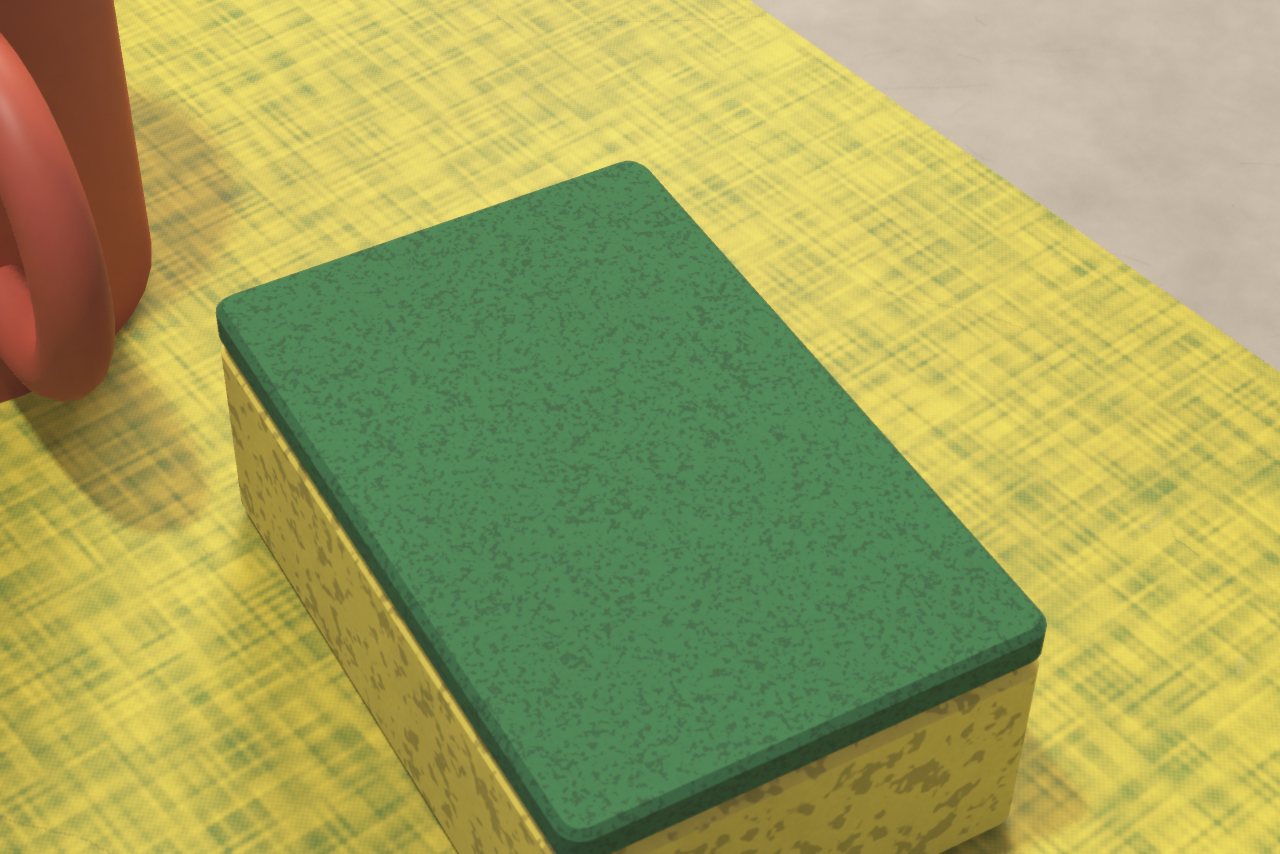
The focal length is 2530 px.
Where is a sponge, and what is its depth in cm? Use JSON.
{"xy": [621, 544], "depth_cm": 29.8}
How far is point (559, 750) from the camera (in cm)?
27.6
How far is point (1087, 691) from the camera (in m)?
0.333
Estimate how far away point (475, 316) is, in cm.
32.6
